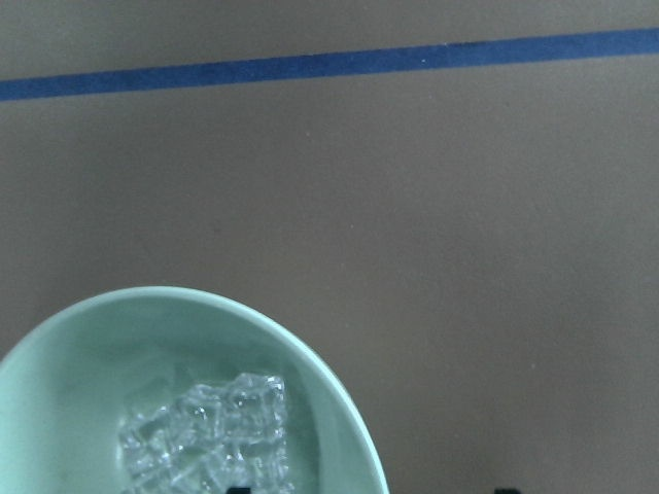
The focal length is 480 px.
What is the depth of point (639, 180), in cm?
17.3
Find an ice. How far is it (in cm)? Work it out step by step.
Position in the image: (216, 439)
Opposite edges: (119, 433), (285, 433)
Size in pixels = 285 − 119 = 166 px
True size ≈ 6.5 cm
Distance = focal length × true size ÷ size in pixels = 480 × 6.5 ÷ 166 = 18.8 cm
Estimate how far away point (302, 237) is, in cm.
19.2
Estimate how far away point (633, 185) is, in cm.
17.3
